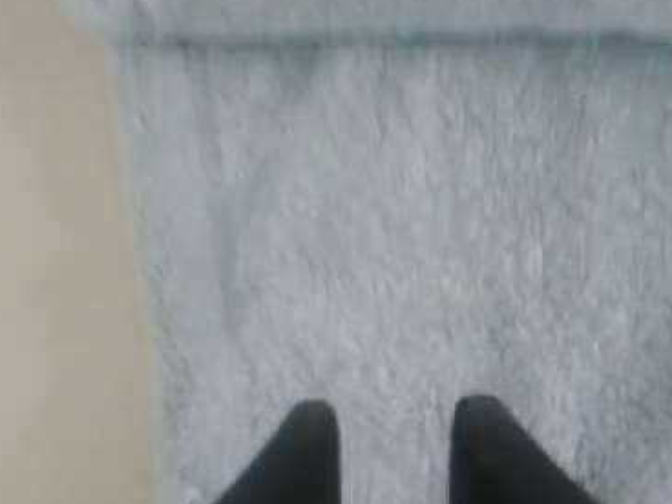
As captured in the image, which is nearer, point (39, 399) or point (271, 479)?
point (271, 479)

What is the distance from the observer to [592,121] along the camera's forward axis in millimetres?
193

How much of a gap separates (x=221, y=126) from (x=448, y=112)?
0.053m

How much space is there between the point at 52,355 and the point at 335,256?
0.072 m

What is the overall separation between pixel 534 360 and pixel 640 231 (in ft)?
0.118

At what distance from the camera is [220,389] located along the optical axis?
20.9 cm

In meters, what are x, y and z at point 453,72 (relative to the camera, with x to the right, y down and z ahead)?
(0.026, -0.039, 0.195)

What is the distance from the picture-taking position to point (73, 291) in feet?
0.717

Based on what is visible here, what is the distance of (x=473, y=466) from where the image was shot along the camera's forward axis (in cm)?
10.8

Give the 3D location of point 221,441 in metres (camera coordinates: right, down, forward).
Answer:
(-0.026, 0.044, 0.209)

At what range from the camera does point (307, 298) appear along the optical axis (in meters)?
0.206

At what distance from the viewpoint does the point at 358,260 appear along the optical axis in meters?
0.204

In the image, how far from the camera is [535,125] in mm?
196

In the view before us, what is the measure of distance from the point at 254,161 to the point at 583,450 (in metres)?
0.098

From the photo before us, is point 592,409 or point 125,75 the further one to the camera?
point 125,75

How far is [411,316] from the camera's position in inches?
7.93

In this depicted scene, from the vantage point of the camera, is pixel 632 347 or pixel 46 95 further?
pixel 46 95

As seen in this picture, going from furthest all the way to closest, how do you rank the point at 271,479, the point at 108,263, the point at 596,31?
1. the point at 108,263
2. the point at 596,31
3. the point at 271,479

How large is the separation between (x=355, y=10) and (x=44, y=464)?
127 mm

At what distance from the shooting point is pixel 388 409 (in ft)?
0.660

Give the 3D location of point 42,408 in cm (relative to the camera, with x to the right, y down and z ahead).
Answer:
(-6.9, 3.7, 21.9)

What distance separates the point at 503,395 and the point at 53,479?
0.353ft

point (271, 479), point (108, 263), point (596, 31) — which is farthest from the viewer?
point (108, 263)
